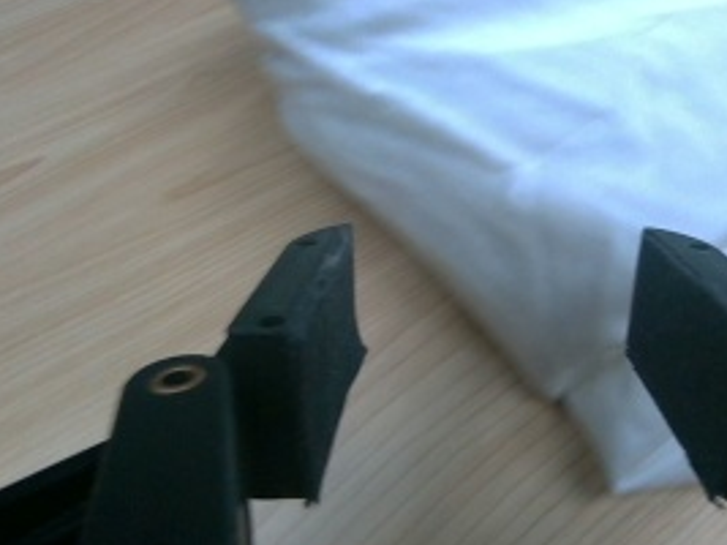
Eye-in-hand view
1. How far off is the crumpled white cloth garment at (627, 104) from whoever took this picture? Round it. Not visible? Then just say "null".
6 inches
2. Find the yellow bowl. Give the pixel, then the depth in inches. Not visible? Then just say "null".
null
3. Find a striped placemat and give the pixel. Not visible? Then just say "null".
null
